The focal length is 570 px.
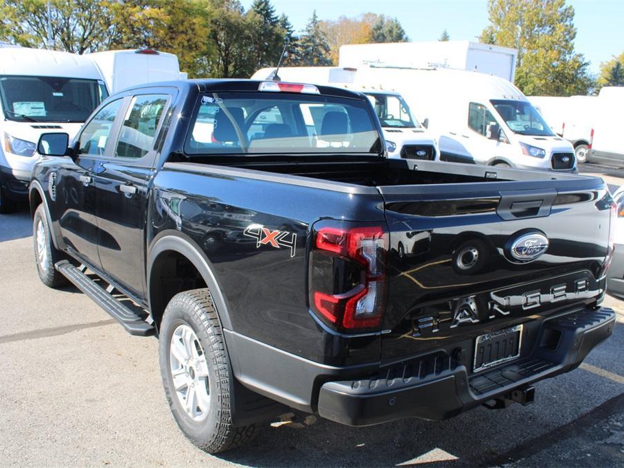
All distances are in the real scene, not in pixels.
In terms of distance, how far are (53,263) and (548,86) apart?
4508cm

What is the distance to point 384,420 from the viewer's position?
2347 mm

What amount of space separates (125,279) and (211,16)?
33876 millimetres

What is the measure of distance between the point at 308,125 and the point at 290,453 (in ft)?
7.56

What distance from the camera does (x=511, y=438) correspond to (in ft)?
11.0

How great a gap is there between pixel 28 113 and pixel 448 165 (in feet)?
24.5

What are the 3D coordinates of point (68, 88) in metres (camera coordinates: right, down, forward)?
(-4.16, -2.49, 9.78)

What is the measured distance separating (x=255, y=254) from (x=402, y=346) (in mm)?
770

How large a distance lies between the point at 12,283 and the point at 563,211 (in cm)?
536

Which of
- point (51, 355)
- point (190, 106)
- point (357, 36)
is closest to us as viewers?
point (190, 106)

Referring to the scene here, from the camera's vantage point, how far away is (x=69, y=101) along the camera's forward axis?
31.8ft

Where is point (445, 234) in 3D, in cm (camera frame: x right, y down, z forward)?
(57, 0, 243)

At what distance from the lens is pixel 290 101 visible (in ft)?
13.6

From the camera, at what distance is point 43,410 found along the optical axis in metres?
3.50

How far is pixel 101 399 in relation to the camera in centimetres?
367

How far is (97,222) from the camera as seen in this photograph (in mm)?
4306

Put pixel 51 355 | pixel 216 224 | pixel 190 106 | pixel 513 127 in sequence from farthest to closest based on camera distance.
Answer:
1. pixel 513 127
2. pixel 51 355
3. pixel 190 106
4. pixel 216 224

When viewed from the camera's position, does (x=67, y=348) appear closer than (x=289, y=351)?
No

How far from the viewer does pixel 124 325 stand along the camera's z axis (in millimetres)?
3700

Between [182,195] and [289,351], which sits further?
[182,195]

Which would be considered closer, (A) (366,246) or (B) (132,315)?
(A) (366,246)

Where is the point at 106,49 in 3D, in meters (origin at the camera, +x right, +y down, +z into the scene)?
(-10.07, -9.04, 27.91)

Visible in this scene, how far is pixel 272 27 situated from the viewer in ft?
141
